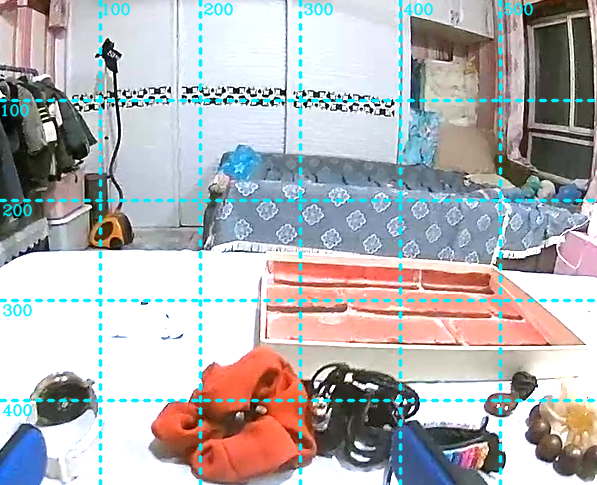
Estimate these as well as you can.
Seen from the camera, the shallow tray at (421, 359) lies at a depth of 0.3 metres.
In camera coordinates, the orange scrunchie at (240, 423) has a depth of 0.2 metres.
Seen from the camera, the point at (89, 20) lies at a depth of 3.0 metres.
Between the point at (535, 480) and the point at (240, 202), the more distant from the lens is the point at (240, 202).
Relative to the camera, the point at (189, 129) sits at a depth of 3.4 metres.
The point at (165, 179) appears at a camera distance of 3.5 metres.
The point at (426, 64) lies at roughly 3.6 metres from the camera.
